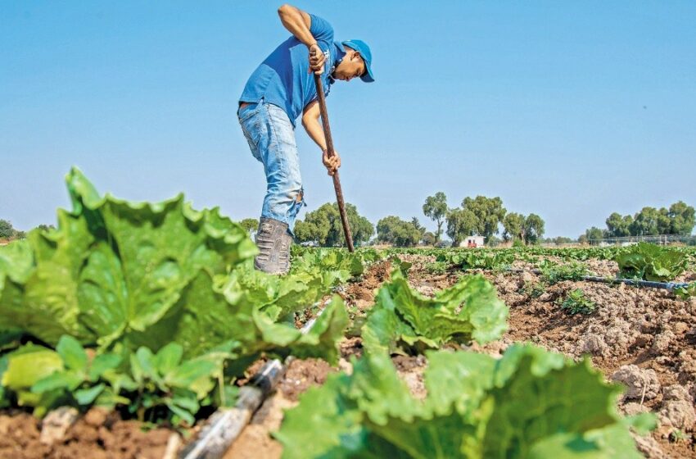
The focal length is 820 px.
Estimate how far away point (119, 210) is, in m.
2.326
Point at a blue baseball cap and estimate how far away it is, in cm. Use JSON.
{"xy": [364, 56], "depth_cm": 451.7}
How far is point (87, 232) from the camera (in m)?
2.334
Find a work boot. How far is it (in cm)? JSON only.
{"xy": [273, 247], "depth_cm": 414.4}
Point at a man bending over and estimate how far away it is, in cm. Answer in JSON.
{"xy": [282, 113], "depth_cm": 415.7}
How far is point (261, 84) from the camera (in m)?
4.148
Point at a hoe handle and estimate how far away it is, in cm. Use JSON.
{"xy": [331, 154], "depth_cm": 449.8}
